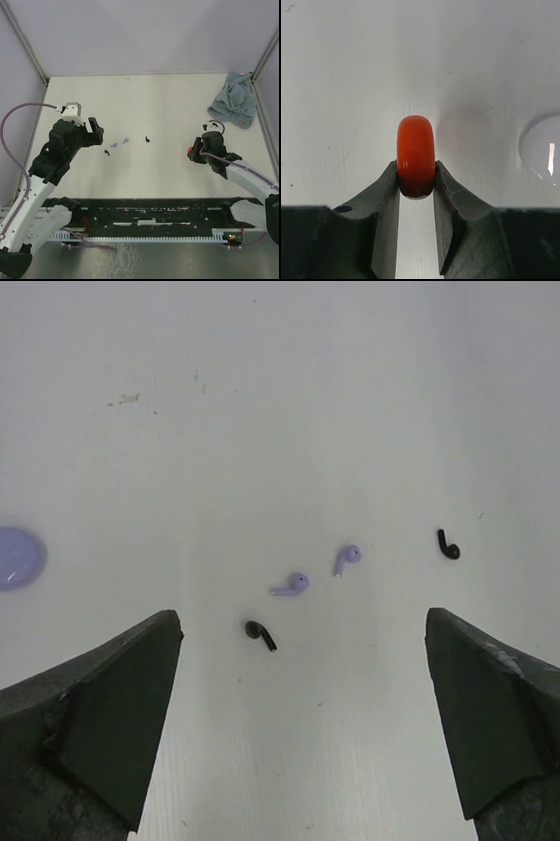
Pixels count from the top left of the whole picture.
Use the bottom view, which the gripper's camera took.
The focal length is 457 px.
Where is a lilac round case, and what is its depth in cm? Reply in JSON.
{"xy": [5, 558], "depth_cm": 33.3}
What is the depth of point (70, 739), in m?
0.081
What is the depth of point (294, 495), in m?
0.417
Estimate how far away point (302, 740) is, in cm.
36.1
